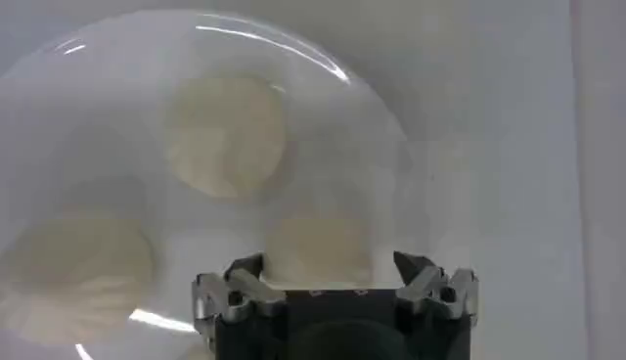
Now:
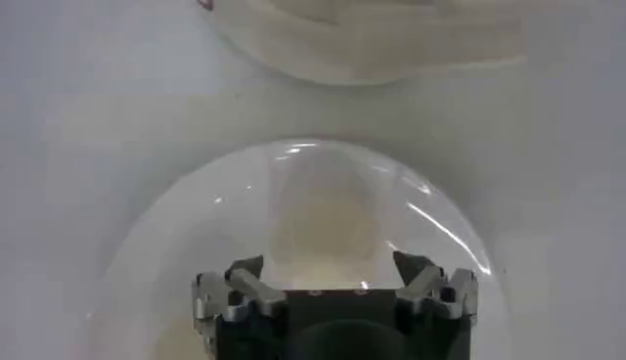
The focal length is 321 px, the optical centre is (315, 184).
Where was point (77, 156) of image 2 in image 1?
out of view
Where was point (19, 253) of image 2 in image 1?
out of view
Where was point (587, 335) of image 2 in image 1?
[511, 244]
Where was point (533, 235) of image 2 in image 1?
[460, 141]
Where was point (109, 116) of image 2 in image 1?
out of view
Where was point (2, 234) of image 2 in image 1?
out of view
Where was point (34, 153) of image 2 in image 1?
out of view
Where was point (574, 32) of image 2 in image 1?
out of view
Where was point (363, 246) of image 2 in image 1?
[272, 144]
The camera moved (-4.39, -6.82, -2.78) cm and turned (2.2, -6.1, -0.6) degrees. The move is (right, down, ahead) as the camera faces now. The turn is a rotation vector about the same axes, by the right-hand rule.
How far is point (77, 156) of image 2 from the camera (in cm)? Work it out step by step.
In image 1: out of view, so can't triangulate
Estimated depth ≈ 24.6 cm
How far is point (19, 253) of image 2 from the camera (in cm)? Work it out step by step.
In image 1: out of view, so can't triangulate
Estimated depth ≈ 23.9 cm
